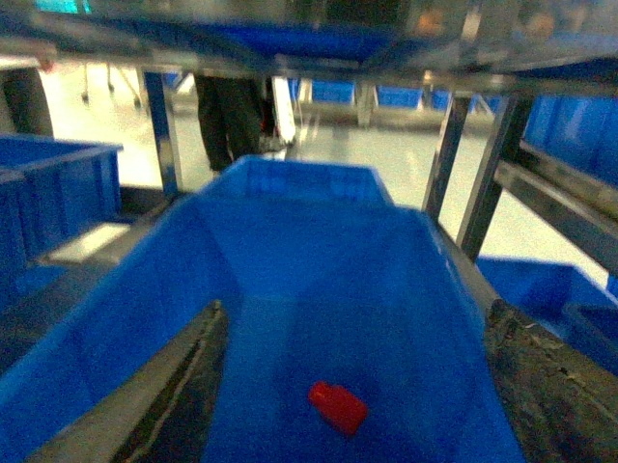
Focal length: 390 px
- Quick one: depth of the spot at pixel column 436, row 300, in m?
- Approximately 0.41 metres.
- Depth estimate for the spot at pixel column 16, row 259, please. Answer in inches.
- Approximately 26 inches.
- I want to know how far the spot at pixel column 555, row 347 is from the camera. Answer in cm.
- Approximately 8 centimetres.
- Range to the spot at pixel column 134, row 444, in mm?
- Approximately 62 millimetres.
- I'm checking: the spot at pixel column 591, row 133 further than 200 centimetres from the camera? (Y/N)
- N.
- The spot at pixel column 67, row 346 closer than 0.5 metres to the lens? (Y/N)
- Y.
